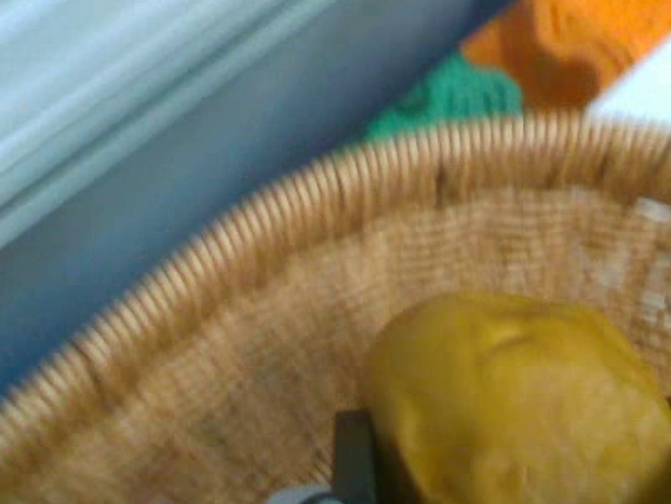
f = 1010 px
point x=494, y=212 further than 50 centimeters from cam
no

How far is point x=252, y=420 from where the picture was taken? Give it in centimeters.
approximately 25.8 centimeters

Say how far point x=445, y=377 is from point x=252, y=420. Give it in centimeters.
approximately 10.5 centimeters

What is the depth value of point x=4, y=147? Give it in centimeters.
approximately 36.5 centimeters

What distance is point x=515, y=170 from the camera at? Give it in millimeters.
approximately 251 millimeters

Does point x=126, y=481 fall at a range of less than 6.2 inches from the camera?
no

